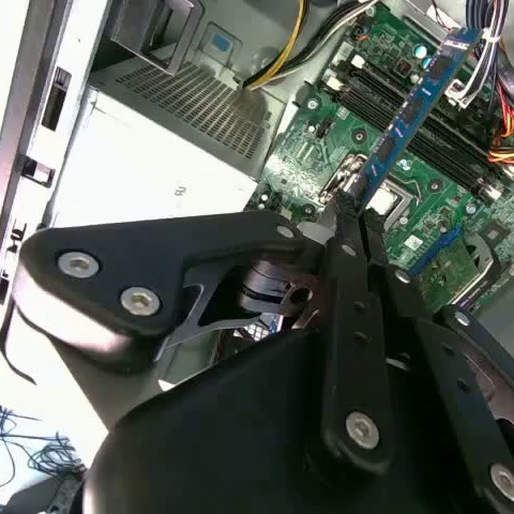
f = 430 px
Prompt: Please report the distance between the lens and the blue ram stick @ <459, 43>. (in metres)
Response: 0.155 m

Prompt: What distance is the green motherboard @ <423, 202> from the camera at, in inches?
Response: 13.9 in

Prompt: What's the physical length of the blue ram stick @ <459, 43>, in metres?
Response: 0.074 m

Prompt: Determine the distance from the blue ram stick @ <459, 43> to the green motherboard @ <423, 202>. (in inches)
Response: 8.0 in

